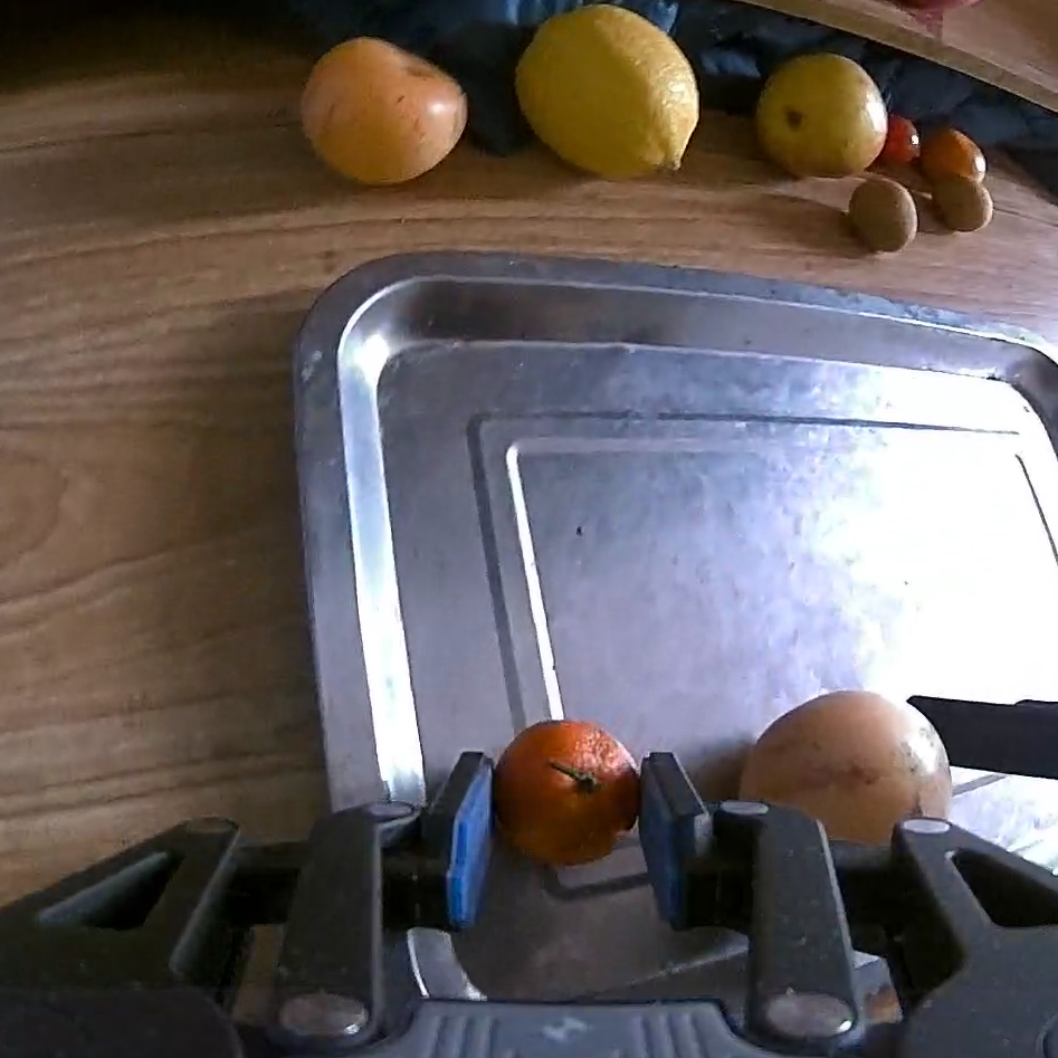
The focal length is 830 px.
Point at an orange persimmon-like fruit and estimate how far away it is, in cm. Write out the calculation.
Pixel: (568, 784)
Endpoints: (565, 721), (565, 865)
Size in pixels = 865 - 721 = 144 px
True size ≈ 2.6 cm
Distance from the camera = focal length × true size / size in pixels = 830 × 2.6 / 144 = 15.0 cm
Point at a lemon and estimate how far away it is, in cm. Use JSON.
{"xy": [604, 88], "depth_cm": 22.0}
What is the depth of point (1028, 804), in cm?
22.2
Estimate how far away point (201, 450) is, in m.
0.181
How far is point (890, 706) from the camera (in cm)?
16.7
